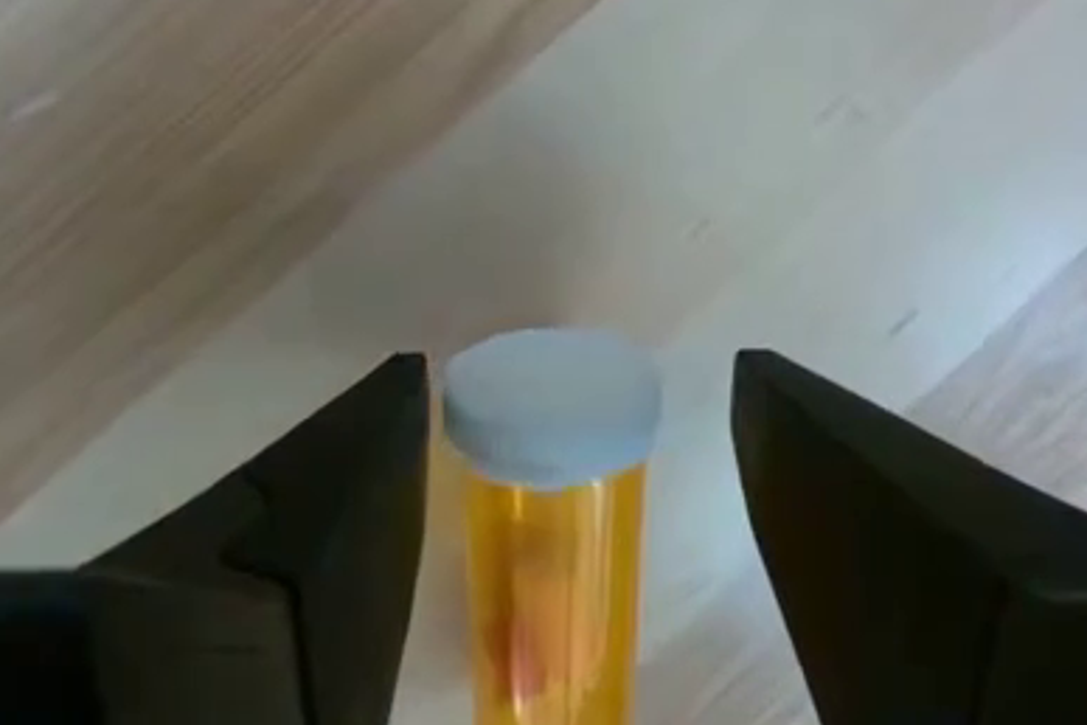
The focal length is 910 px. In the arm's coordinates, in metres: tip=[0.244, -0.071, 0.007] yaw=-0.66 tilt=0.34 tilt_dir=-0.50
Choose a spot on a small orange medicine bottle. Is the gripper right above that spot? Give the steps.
Small orange medicine bottle: at (546, 549)
Where the gripper would land: (582, 395)
Error right in the picture ≈ -0.007 m
Error up in the picture ≈ -0.018 m
Picture right, in the arm's axes = (cos(yaw), sin(yaw)) = (cos(-0.66), sin(-0.66)) = (0.790, -0.613)
Picture up, in the arm's axes = (-sin(yaw), cos(yaw)) = (0.613, 0.790)
Move = error right × picture right + error up × picture up = -0.007 × (0.790, -0.613) + (-0.018) × (0.613, 0.790) = (-0.017, -0.010) m
Goal = tip + move = (0.244, -0.071) + (-0.017, -0.010) = (0.227, -0.081) m
Distance to move = √((-0.017)² + (-0.010)²) = 0.01972 m
Lined up (within 0.02 m)? 0.01972 < 0.02, so yes
